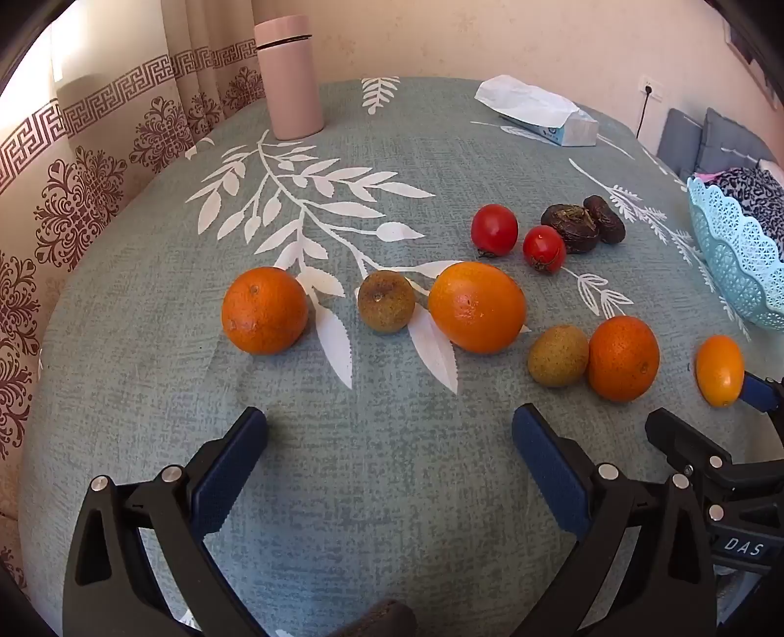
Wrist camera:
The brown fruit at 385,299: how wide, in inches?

1.0 inches.

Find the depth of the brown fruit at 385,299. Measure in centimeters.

12.3 centimeters.

